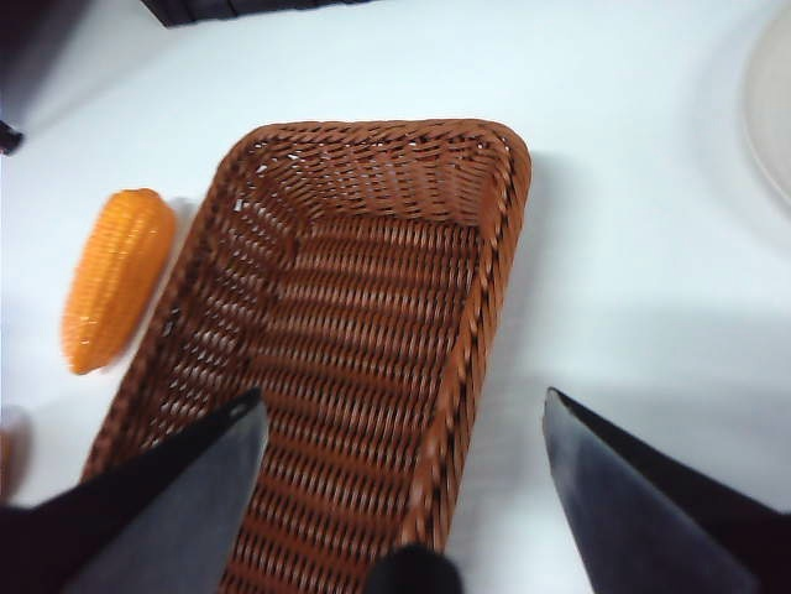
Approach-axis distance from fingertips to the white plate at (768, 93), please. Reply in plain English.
The remaining forward travel before the fingers are even with the white plate at (768, 93) is 20.4 centimeters.
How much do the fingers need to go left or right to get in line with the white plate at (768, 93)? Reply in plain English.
Taken left-right from the claw, the white plate at (768, 93) is located 19.6 centimeters to the right.
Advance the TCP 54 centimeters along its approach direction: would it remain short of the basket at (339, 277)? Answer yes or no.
No.
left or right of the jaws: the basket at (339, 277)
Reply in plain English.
To reach the basket at (339, 277), the hand has to go left.
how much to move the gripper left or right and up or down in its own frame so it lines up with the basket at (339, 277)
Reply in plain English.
The in-plane displacement from the gripper axis to the basket at (339, 277) amounts to 4.3 centimeters to the left and 4.8 centimeters down.
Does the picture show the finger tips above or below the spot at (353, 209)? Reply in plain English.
In the picture, the finger tips are below the spot at (353, 209).
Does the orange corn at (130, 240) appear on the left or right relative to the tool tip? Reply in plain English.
Aligning the TCP with the orange corn at (130, 240) requires a shift to the left.
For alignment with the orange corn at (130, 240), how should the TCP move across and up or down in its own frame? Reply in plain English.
To line the gripper up with the orange corn at (130, 240) in its own frame, it should move 19.1 centimeters to the left and 3.3 centimeters down.
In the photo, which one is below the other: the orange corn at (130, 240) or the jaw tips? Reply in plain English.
In the photo, the jaw tips are below the orange corn at (130, 240).
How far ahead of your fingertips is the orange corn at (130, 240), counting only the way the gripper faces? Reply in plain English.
Counting only the direction the gripper points, the orange corn at (130, 240) is ahead of the jaw tips by 26.3 centimeters.
